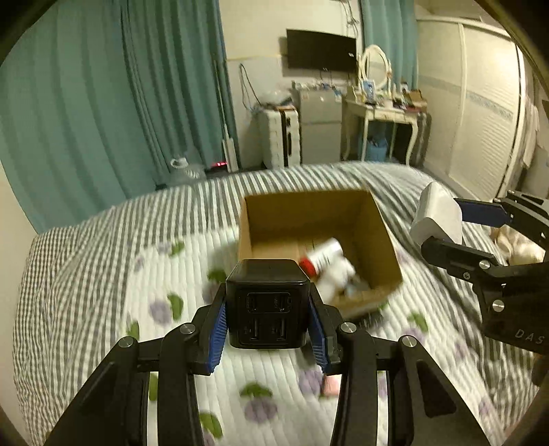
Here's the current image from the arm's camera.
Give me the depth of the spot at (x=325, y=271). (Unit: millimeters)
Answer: Its depth is about 336 mm.
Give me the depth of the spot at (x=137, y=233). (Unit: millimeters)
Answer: Its depth is about 430 mm.
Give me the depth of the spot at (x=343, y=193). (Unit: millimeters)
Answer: Its depth is about 345 mm.
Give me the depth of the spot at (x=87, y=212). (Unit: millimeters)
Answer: Its depth is about 897 mm.
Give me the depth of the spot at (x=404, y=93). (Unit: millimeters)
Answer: Its depth is about 1603 mm.
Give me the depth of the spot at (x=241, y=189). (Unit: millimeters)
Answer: Its depth is about 527 mm.
